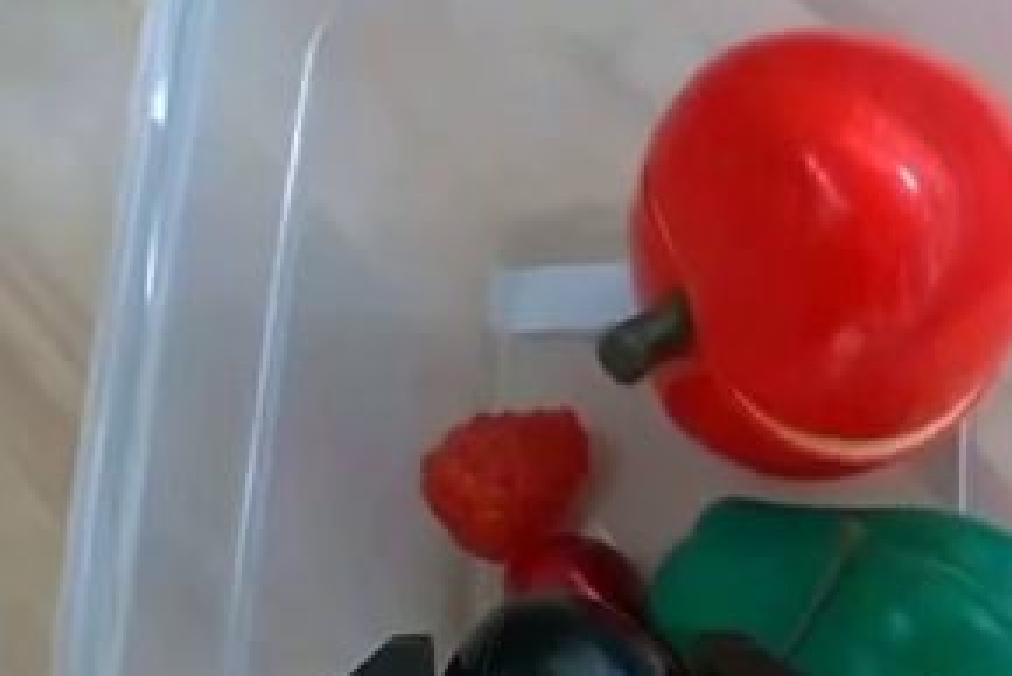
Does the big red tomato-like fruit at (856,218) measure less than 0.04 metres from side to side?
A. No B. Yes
A
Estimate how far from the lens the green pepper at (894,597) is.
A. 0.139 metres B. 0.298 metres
A
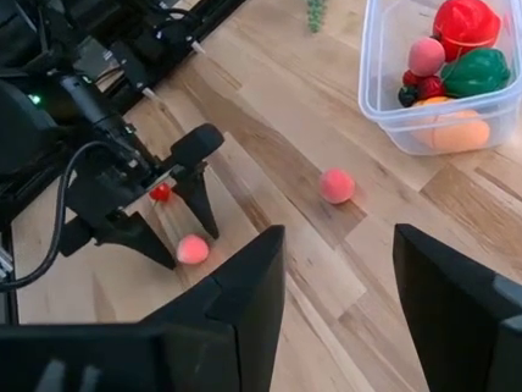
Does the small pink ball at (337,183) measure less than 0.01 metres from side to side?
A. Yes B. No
B
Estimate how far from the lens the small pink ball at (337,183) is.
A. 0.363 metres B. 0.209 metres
A
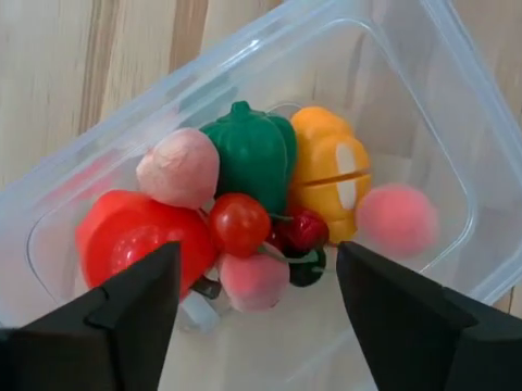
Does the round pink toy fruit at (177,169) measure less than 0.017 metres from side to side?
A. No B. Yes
A
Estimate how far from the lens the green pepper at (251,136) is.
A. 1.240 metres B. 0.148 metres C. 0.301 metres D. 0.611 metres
B
